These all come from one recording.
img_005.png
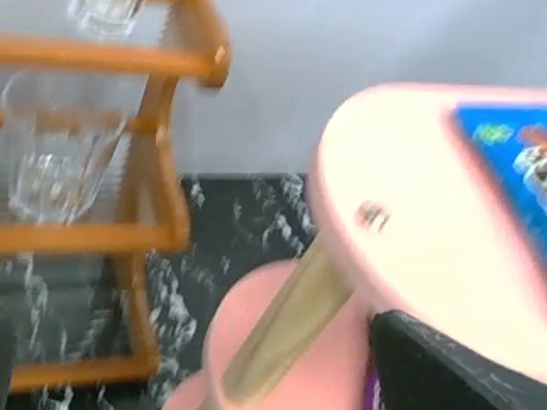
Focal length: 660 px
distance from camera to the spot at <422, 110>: 360 mm.
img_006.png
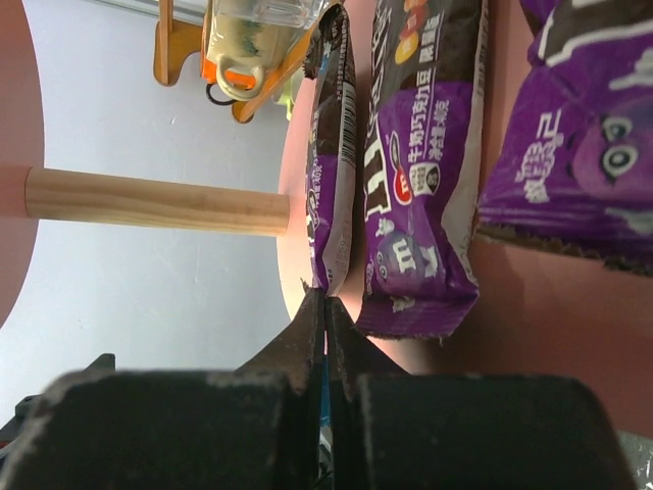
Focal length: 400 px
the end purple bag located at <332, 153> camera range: 152 mm.
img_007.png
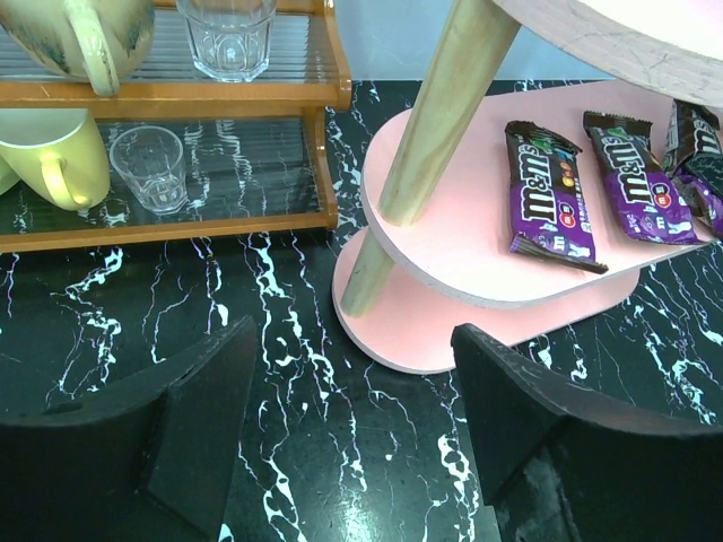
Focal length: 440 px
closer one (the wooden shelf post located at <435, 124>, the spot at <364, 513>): The wooden shelf post located at <435, 124>.
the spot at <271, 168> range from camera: 534 mm.
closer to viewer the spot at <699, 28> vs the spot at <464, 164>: The spot at <699, 28>.
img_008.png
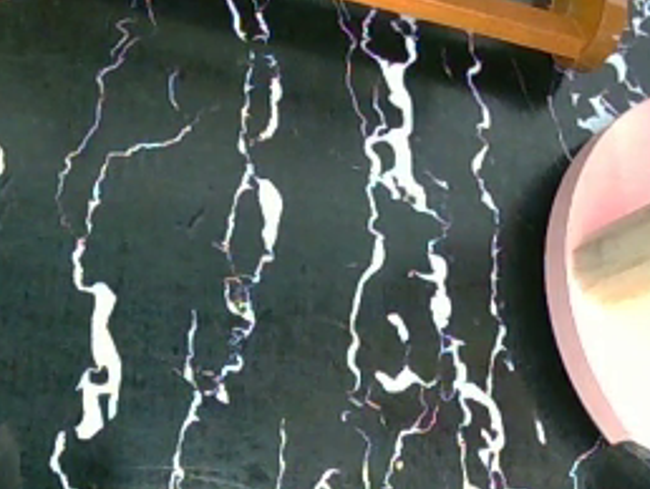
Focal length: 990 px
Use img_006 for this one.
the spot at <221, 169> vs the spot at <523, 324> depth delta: 669 mm.
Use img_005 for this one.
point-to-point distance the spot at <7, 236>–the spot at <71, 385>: 174 mm.
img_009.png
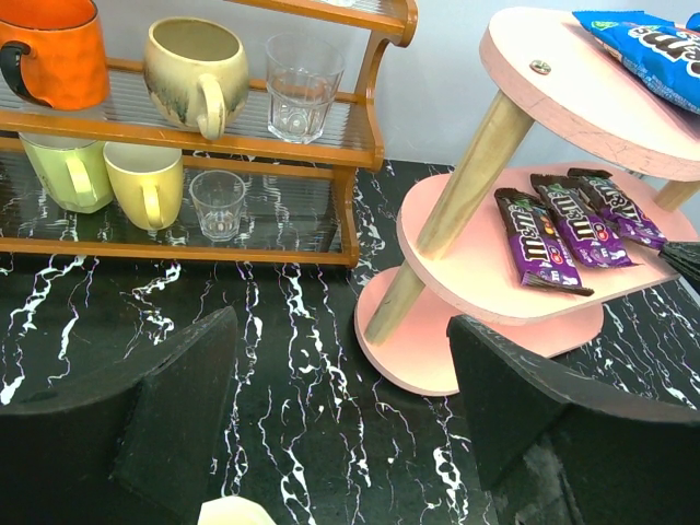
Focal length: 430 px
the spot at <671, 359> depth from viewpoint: 637 mm.
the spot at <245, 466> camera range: 408 mm.
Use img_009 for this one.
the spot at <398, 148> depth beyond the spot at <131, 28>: 222 mm.
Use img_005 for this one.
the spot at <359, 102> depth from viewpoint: 346 mm.
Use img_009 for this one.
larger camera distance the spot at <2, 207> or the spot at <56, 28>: The spot at <2, 207>.
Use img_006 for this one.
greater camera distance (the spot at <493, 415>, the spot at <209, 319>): The spot at <209, 319>.
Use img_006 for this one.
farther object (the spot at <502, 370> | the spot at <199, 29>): The spot at <199, 29>.
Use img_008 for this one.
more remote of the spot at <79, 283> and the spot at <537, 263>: The spot at <537, 263>.
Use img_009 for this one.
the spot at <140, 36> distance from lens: 540 mm.
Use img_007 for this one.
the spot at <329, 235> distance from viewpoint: 506 mm.
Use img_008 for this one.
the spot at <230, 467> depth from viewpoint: 327 mm.
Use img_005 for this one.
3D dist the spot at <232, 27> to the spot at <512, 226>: 391 mm.
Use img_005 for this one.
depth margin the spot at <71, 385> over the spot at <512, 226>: 236 mm.
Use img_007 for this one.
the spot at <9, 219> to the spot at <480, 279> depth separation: 158 mm.
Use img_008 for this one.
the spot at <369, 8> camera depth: 404 mm.
